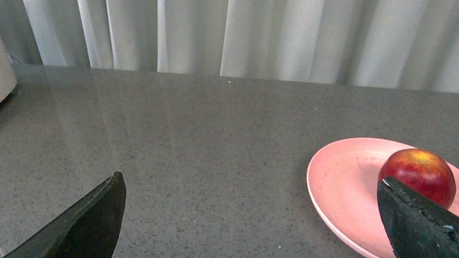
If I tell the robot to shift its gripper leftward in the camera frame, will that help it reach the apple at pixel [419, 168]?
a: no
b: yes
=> a
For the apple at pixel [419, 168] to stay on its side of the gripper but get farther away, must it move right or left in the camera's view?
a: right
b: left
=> a
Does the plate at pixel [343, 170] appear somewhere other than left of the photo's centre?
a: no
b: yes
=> b
